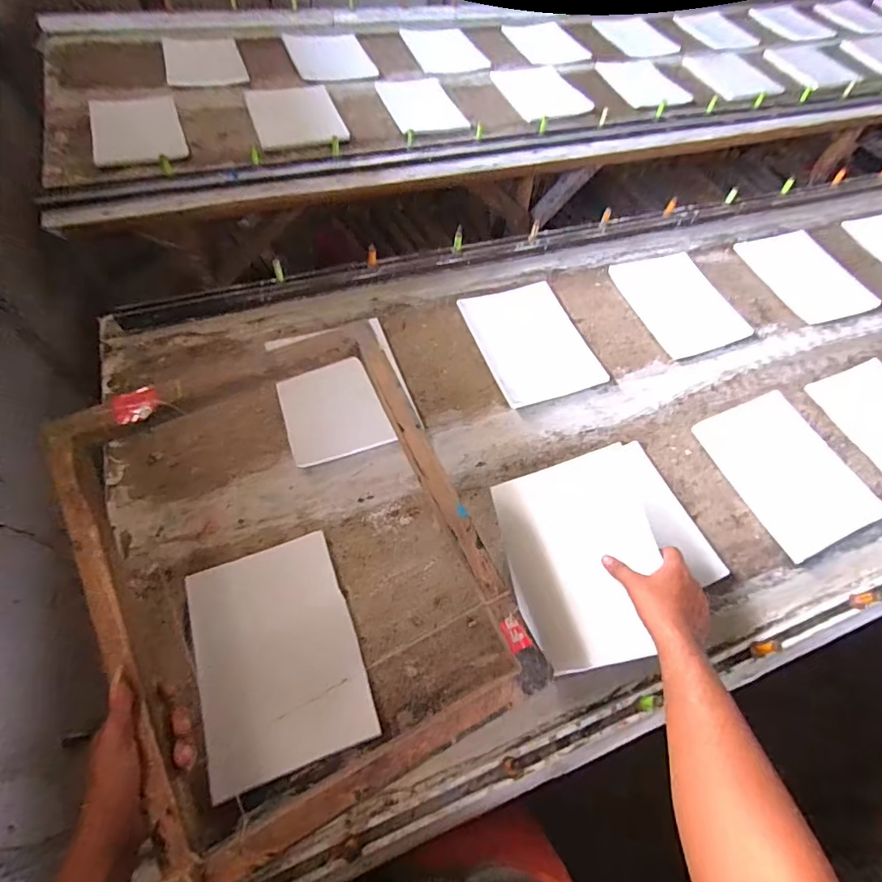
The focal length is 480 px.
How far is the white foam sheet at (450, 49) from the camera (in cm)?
149.1
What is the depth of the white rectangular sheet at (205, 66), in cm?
132.6
